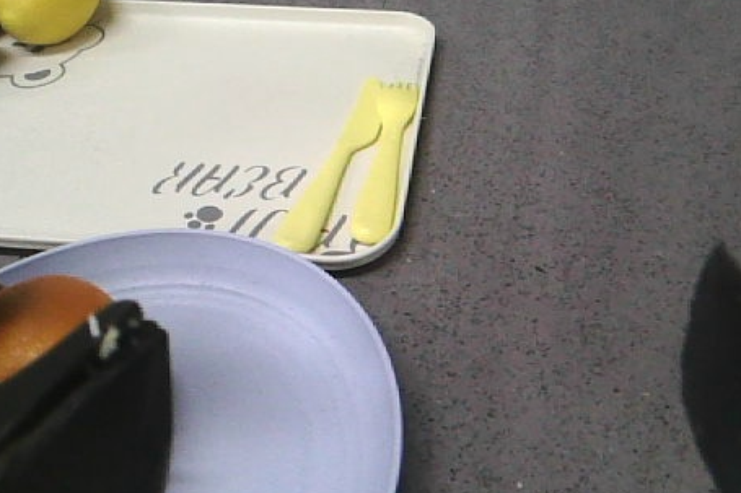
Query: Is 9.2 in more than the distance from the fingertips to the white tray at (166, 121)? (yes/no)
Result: no
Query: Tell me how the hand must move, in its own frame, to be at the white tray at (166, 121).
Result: left 6.2 in, then down 4.0 in, then forward 15.1 in
